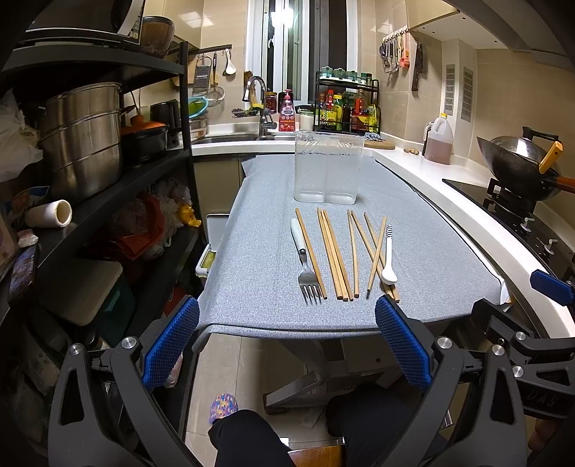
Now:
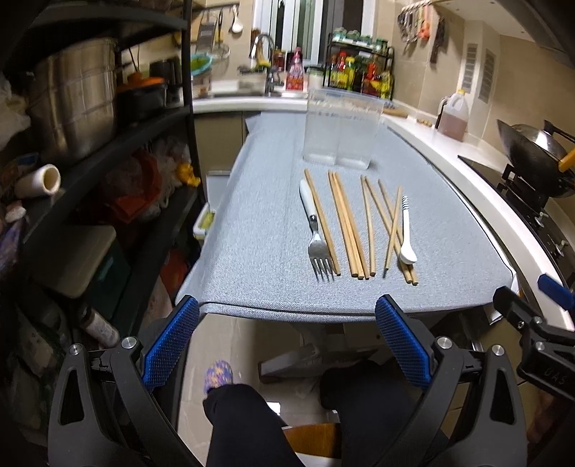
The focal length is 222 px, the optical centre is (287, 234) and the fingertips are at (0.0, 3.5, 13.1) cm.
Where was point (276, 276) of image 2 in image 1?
[270, 301]
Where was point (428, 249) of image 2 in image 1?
[411, 270]
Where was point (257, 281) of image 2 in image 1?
[253, 306]
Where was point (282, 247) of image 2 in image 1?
[275, 278]
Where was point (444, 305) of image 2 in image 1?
[426, 318]
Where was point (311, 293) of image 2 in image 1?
[300, 314]
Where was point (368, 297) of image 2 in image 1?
[352, 315]
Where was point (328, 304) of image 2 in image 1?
[316, 322]
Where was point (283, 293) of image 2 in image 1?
[276, 315]
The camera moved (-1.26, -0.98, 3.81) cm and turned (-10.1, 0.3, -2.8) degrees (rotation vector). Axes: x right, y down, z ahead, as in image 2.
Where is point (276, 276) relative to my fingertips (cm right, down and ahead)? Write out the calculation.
Match in image 1: (270, 301)
Lens distortion: too large to triangulate
Estimated depth: about 22.0 cm
Right of the camera = (x - centre x) * depth / focal length = (276 - 287) * 22.0 / 222 = -1.1 cm
Down from the camera = (y - centre y) * depth / focal length = (276 - 234) * 22.0 / 222 = 4.2 cm
Offset = (right, down, depth) - fingertips = (-1.1, 4.2, 22.0) - (0.0, 3.5, 13.1) = (-1.1, 0.7, 8.9) cm
If I closed now, would that point be between the fingertips? no
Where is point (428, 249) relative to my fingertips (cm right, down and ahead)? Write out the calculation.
Match in image 1: (411, 270)
Lens distortion: too large to triangulate
Estimated depth: about 26.4 cm
Right of the camera: about 19.7 cm
Down from the camera: about 2.2 cm
Offset = (right, down, depth) - fingertips = (19.7, 2.2, 26.4) - (0.0, 3.5, 13.1) = (19.7, -1.3, 13.3) cm
If I closed now, would that point be between the fingertips? no
